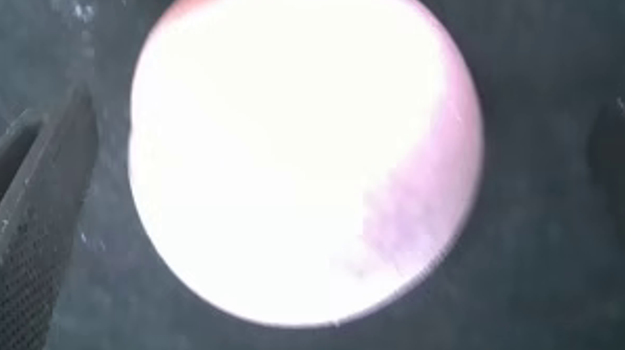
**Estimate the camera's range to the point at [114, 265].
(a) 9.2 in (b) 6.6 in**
(b) 6.6 in

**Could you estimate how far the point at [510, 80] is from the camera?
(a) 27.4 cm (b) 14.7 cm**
(b) 14.7 cm

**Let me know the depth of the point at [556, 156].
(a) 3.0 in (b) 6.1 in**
(b) 6.1 in

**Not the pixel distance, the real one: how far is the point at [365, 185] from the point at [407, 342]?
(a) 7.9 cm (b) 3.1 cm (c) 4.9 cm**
(a) 7.9 cm

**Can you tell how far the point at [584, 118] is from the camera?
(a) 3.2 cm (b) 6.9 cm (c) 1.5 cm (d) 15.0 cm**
(d) 15.0 cm

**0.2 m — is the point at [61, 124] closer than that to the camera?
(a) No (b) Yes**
(b) Yes

